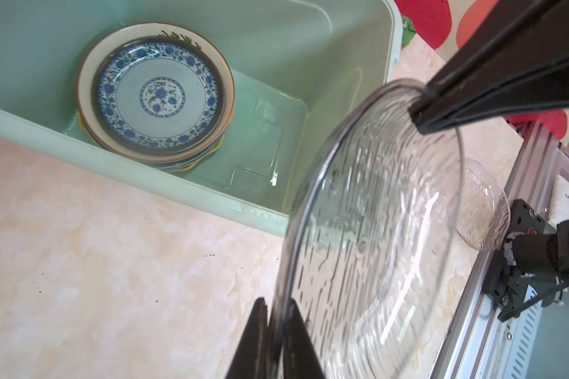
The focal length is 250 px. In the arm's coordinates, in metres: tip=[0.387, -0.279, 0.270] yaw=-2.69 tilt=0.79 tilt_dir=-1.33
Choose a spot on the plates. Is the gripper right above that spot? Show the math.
Plates: pixel (190, 159)
Where the gripper would land: (273, 311)
Error right in the picture ≈ -0.060 m
Error up in the picture ≈ 0.120 m
Picture right, in the arm's axes = (cos(yaw), sin(yaw)) = (cos(-2.69), sin(-2.69)) = (-0.900, -0.436)
Picture up, in the arm's axes = (-sin(yaw), cos(yaw)) = (0.436, -0.900)
Move = error right × picture right + error up × picture up = -0.060 × (-0.900, -0.436) + 0.120 × (0.436, -0.900) = (0.106, -0.082) m
Goal = tip + move = (0.387, -0.279) + (0.106, -0.082) = (0.493, -0.361) m
Length of the move = √(0.106² + (-0.082)²) = 0.134 m
Lined up (within 0.02 m)? 0.134 ≥ 0.02, so no
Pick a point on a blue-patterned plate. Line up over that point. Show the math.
Blue-patterned plate: pixel (157, 98)
Where the gripper would land: (273, 311)
Error right in the picture ≈ -0.107 m
Error up in the picture ≈ 0.195 m
Picture right, in the arm's axes = (cos(yaw), sin(yaw)) = (cos(-2.69), sin(-2.69)) = (-0.900, -0.436)
Picture up, in the arm's axes = (-sin(yaw), cos(yaw)) = (0.436, -0.900)
Move = error right × picture right + error up × picture up = -0.107 × (-0.900, -0.436) + 0.195 × (0.436, -0.900) = (0.181, -0.129) m
Goal = tip + move = (0.387, -0.279) + (0.181, -0.129) = (0.568, -0.408) m
Length of the move = √(0.181² + (-0.129)²) = 0.222 m
Lined up before moving (within 0.02 m)? 0.222 ≥ 0.02, so no
